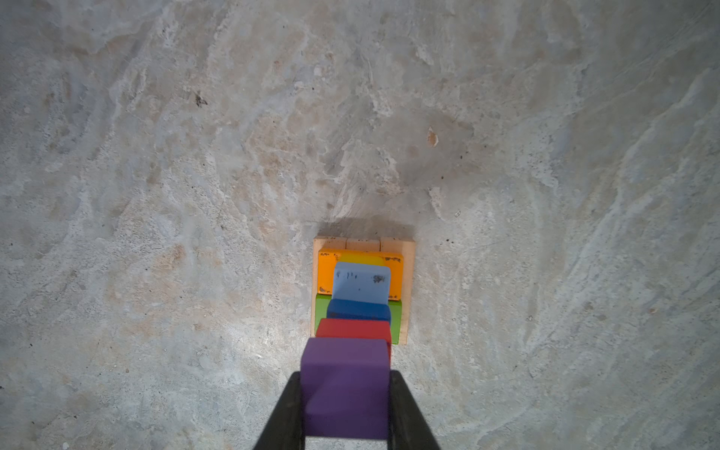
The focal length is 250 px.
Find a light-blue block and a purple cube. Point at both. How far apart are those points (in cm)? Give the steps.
Light-blue block: pixel (361, 282), depth ≈ 12.7 cm
Purple cube: pixel (343, 366), depth ≈ 8.5 cm
Gap in the image plane ≈ 2.2 cm
Depth gap = 12.7 - 8.5 = 4.2 cm
Straight-line distance = √(gap in the image plane² + depth gap²) = √(2.2² + 4.2²) = 4.7 cm
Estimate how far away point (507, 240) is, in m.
0.188
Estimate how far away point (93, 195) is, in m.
0.212
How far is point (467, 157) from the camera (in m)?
0.181
